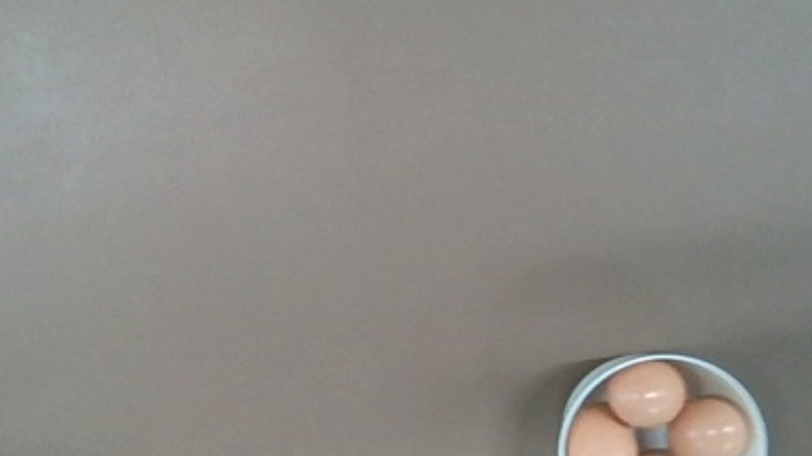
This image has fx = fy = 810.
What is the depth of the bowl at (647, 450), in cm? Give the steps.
Actual size: about 11.9 cm
Edges: (557, 450), (767, 450)
Size in the image = 767 - 557 = 210 px
Depth = focal length * actual size / size in the image = 810 * 11.9 / 210 = 45.9 cm
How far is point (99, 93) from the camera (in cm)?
52.4
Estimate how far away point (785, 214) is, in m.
0.50
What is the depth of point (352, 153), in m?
0.52
